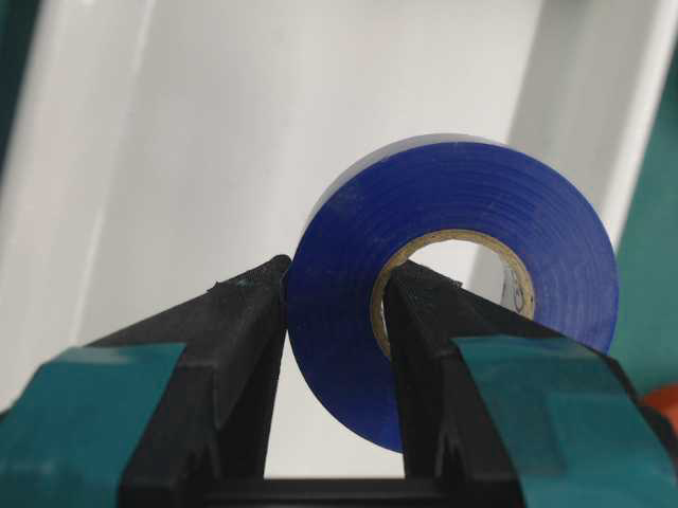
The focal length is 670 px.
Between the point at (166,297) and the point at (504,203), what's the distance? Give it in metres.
about 0.068 m
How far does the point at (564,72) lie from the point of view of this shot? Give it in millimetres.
about 284 mm
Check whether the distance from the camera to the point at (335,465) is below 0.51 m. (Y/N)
Y
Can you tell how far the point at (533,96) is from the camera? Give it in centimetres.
about 28.6 cm
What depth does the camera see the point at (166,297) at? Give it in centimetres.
about 13.5 cm
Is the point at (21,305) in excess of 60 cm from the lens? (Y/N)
N
